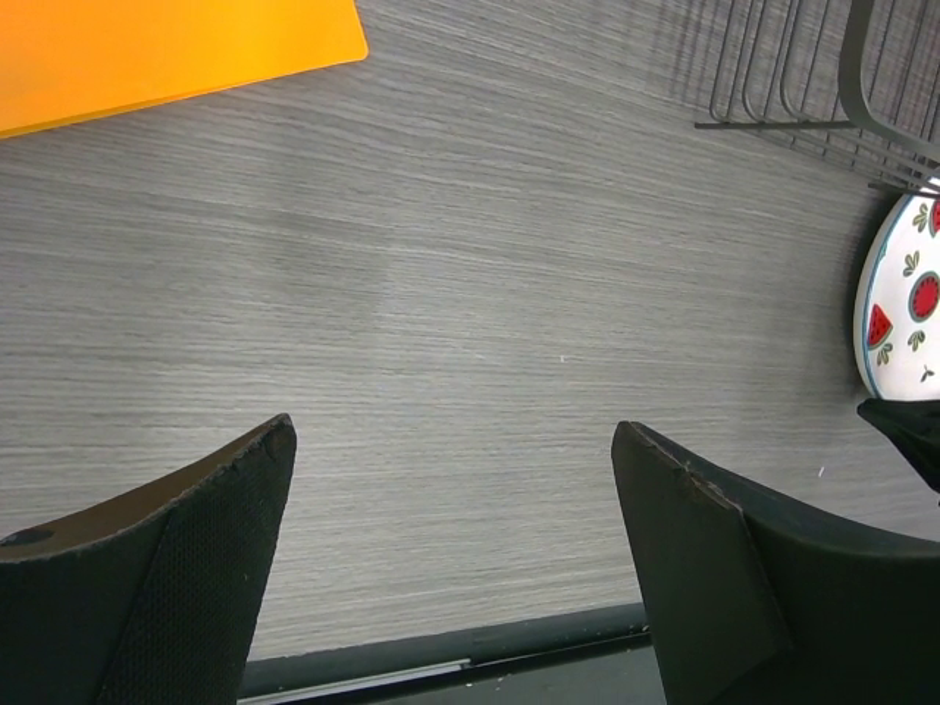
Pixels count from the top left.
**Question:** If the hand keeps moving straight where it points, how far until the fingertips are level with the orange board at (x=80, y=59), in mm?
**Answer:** 140 mm

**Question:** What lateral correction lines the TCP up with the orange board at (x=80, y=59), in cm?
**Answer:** left: 14.1 cm

